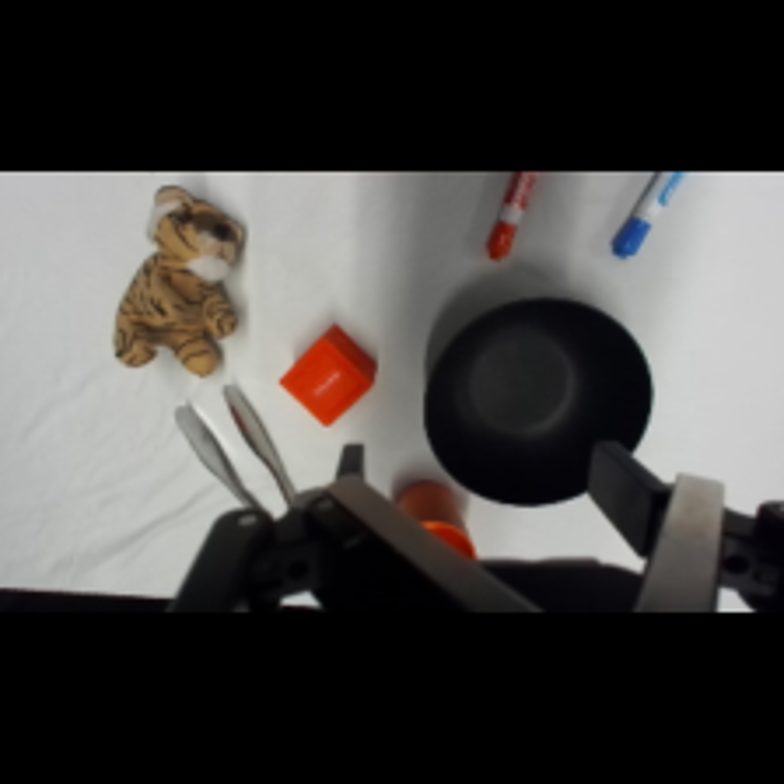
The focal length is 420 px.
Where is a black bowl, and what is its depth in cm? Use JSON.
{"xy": [540, 393], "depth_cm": 39.2}
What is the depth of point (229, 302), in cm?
37.8
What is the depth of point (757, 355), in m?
0.374
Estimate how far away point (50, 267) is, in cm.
37.4
